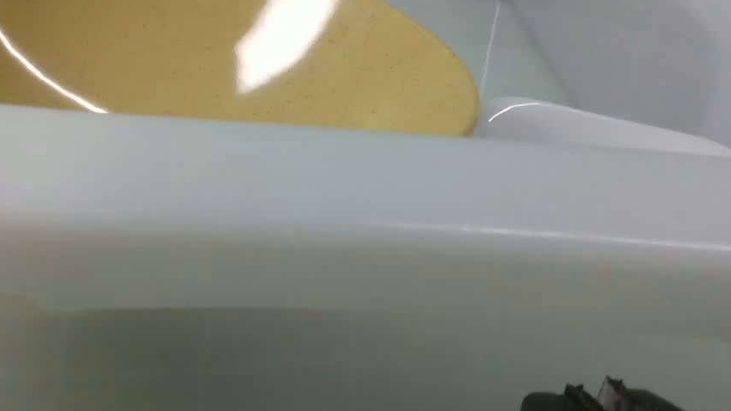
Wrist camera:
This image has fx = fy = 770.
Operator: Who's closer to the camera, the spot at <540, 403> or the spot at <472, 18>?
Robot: the spot at <540, 403>
